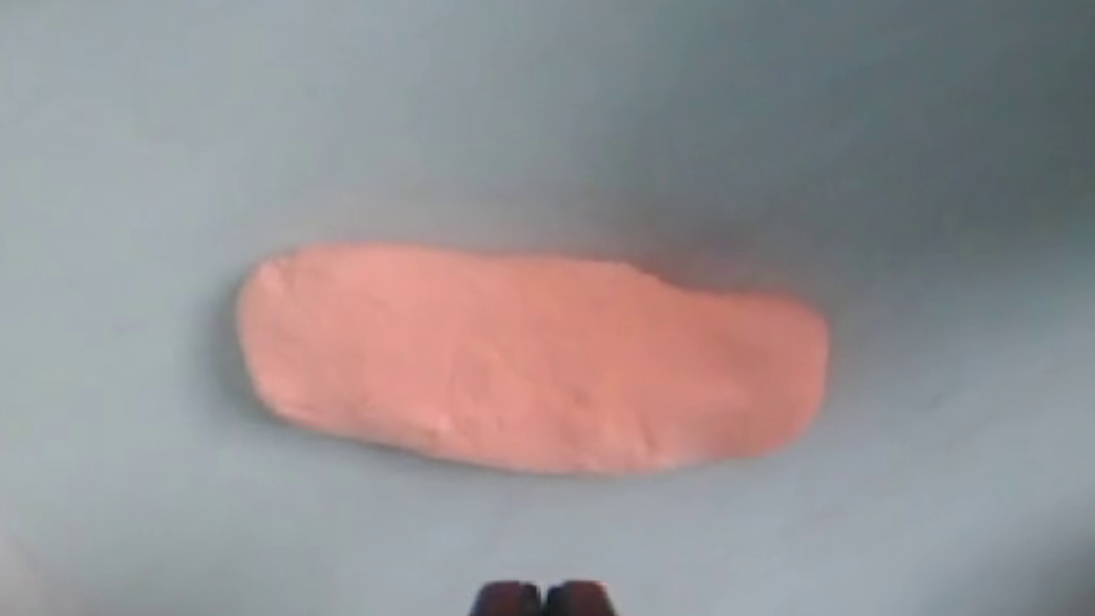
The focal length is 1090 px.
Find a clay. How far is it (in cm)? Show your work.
Pixel: (544, 365)
Edge pixels: (242, 337), (823, 390)
Size in pixels = √((823 - 242)² + (390 - 337)²) = 583 px
Physical size ≈ 8.3 cm
Distance from the camera = focal length · physical size / size in pixels = 1090 · 8.3 / 583 = 15.5 cm
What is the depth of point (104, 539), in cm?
19.1
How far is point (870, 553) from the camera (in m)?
0.166
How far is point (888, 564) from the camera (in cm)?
16.6
